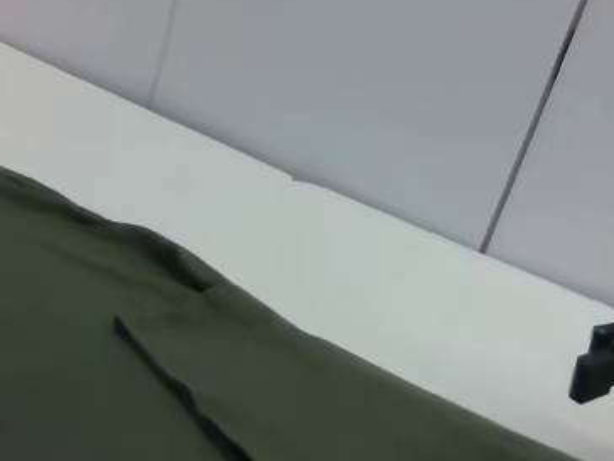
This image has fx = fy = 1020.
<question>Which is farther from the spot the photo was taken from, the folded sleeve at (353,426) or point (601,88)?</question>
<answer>point (601,88)</answer>
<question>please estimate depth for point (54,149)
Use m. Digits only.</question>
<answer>0.82</answer>
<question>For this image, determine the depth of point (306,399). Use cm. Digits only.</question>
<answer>52</answer>
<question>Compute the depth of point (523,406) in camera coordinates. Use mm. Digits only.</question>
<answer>607</answer>
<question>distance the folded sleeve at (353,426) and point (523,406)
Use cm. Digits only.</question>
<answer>14</answer>
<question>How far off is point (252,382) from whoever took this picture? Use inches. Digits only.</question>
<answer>20</answer>
